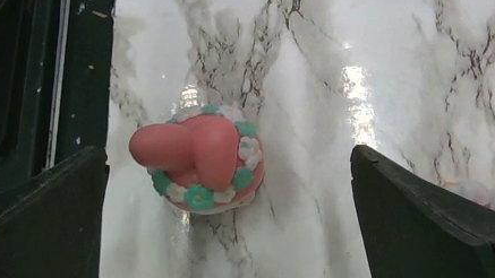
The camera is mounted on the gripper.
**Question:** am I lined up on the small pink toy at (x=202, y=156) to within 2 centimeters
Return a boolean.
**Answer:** True

